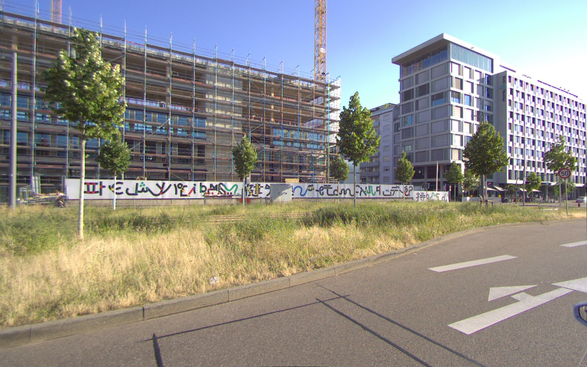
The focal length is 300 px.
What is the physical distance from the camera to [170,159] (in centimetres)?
4225

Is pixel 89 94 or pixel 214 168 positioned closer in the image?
pixel 89 94

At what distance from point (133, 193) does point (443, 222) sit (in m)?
33.2

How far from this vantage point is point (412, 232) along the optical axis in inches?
339

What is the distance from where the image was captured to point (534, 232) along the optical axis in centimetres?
1051

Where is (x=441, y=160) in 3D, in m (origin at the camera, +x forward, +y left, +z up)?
(67.77, -32.75, 5.49)

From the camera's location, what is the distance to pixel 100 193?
32412 millimetres

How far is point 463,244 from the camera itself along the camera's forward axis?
25.9 ft

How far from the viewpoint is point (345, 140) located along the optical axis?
13.3 metres

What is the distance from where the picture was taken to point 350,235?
7.84 metres

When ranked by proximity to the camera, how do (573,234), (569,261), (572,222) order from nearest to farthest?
(569,261) < (573,234) < (572,222)

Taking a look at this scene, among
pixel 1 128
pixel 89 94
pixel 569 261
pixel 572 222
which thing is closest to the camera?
pixel 569 261

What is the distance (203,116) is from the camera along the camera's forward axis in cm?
4460

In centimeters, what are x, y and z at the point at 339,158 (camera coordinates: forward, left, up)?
(3084, -452, 266)

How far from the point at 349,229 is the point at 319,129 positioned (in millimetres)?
47354

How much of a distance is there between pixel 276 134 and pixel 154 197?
21.3 meters

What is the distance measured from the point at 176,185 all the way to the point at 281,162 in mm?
19378

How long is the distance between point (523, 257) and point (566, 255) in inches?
51.9

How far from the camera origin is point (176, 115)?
141 feet

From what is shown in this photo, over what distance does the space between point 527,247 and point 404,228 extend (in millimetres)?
3024

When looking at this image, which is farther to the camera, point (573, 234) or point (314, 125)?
point (314, 125)

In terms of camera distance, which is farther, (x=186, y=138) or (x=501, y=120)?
(x=501, y=120)

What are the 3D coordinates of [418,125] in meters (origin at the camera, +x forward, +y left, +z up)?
(73.48, -29.89, 14.12)
